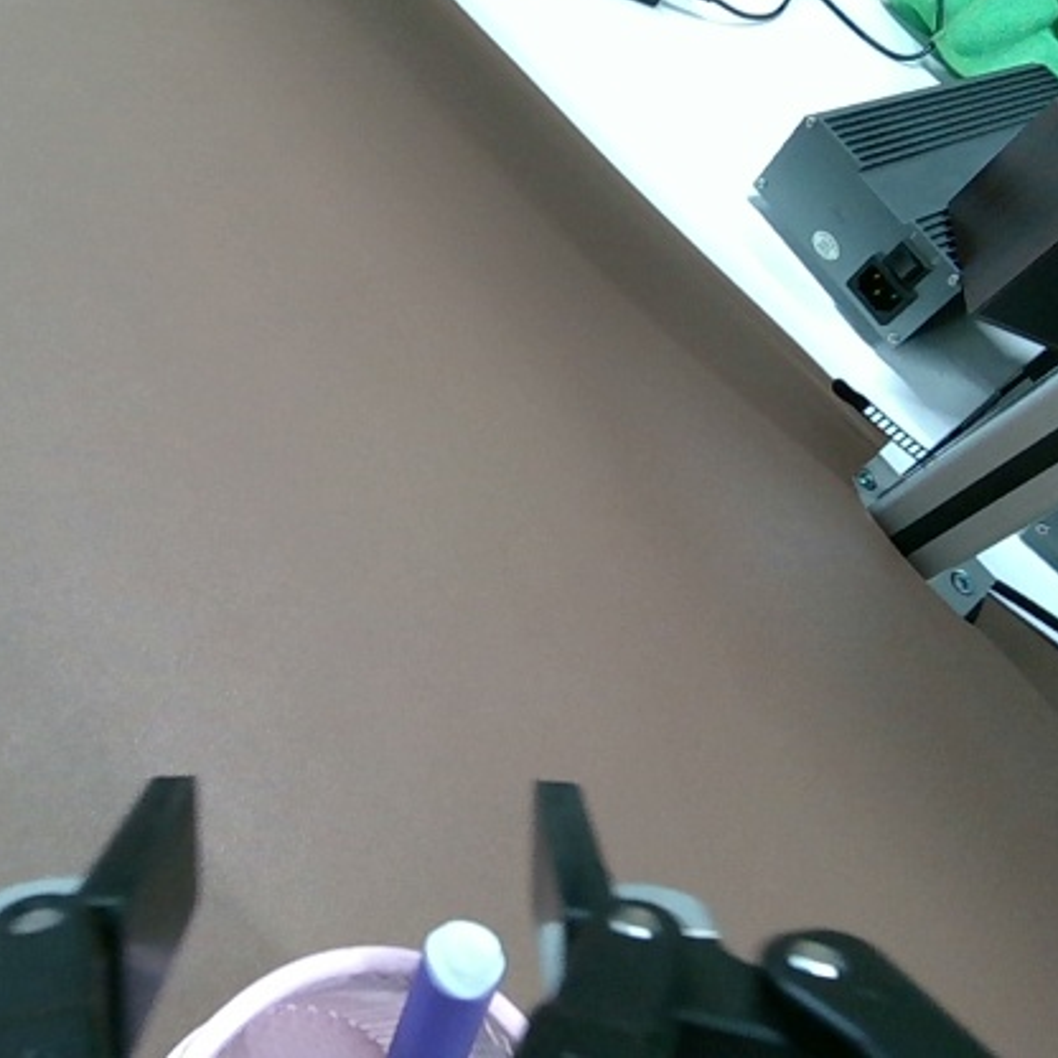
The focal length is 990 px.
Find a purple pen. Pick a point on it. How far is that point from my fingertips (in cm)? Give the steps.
Where the fingertips would meet: pixel (363, 831), depth ~ 16.4 cm
Purple pen: pixel (443, 995), depth ~ 14.9 cm
Forward = object depth - fingertip depth = 14.9 - 16.4 = -1.5 cm
Right of the fingertips ~ 1.3 cm
Down from the fingertips ~ 1.9 cm
Straight-line distance = sqrt(forward**2 + right**2 + down**2) = sqrt((-1.5)**2 + 1.3**2 + 1.9**2) = 2.7 cm
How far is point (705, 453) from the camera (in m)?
0.415
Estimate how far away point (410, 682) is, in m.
0.326
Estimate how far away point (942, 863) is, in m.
0.347
